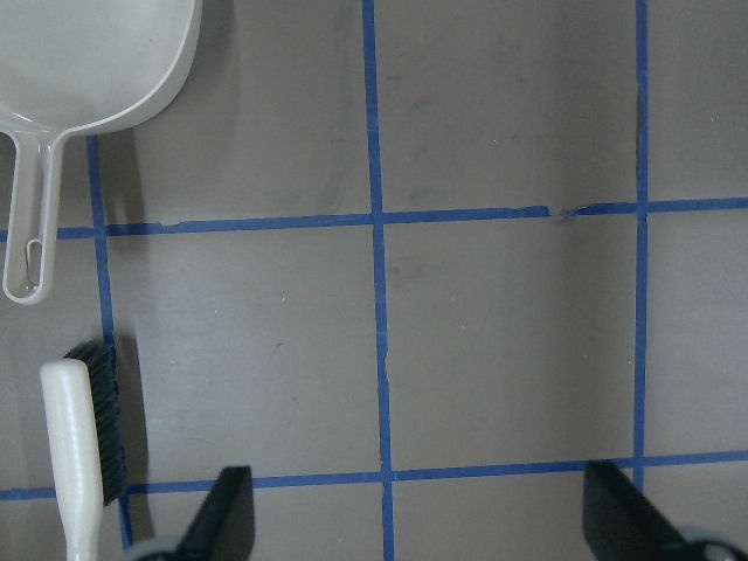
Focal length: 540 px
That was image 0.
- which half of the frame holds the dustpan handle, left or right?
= left
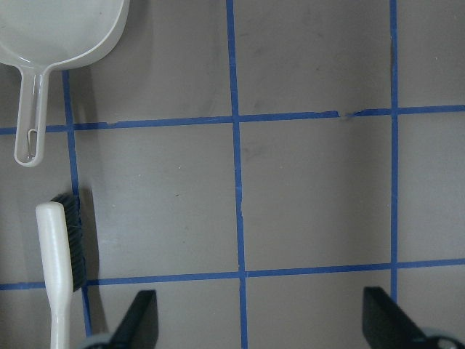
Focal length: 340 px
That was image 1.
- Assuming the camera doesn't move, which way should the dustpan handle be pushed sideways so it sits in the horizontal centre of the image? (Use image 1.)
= right
